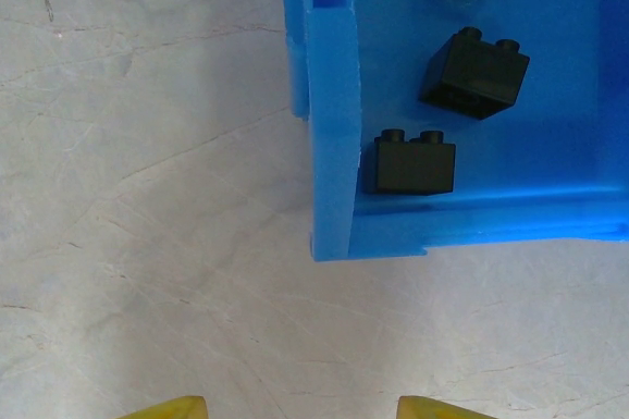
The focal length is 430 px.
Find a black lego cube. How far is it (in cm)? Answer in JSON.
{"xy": [475, 76], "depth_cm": 16.6}
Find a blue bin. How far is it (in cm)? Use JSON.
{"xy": [557, 167], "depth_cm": 20.0}
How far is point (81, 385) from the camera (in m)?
0.213
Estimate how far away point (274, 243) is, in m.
0.206
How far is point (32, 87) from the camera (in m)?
0.196
